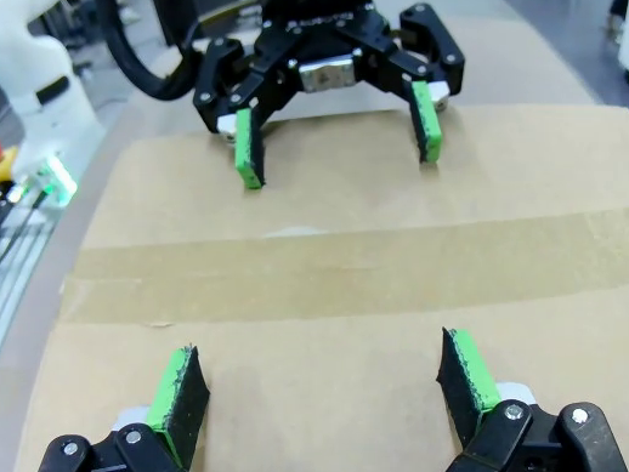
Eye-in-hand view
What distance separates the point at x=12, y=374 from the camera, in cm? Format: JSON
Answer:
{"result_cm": 28}
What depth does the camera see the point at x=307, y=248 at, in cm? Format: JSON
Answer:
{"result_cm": 19}
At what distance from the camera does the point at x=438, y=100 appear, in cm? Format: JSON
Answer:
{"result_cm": 21}
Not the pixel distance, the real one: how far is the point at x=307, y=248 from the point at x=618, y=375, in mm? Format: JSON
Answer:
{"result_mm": 137}
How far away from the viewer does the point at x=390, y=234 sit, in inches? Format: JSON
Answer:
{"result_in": 8}
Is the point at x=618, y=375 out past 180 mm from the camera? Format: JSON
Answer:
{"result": false}
